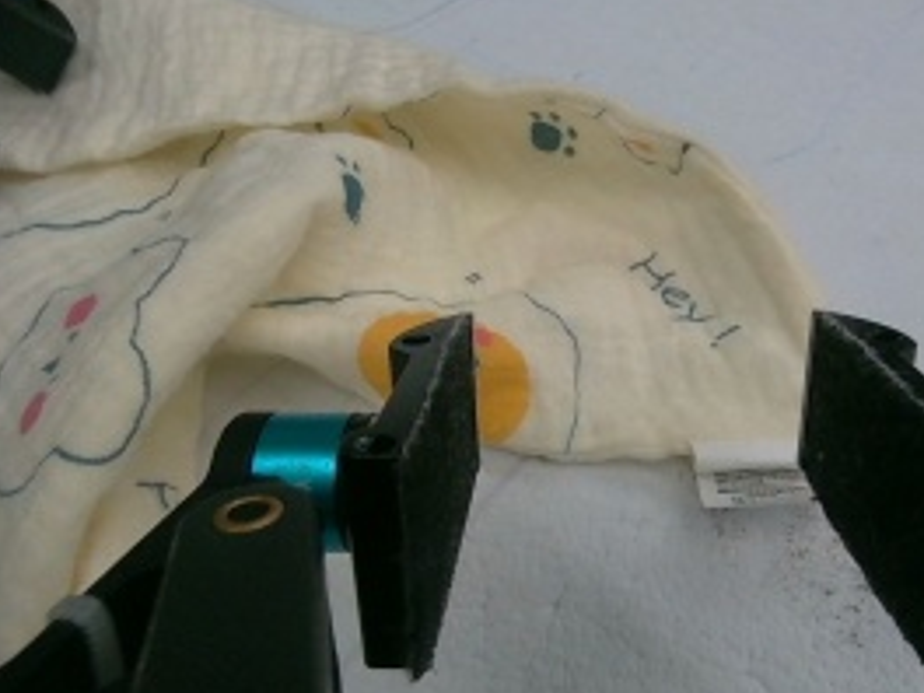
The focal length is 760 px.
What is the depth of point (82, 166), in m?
0.193
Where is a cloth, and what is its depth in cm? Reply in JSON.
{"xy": [565, 211], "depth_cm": 19.7}
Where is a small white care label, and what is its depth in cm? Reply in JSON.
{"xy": [750, 477], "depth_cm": 16.3}
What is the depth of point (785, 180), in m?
0.227
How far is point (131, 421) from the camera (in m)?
0.123
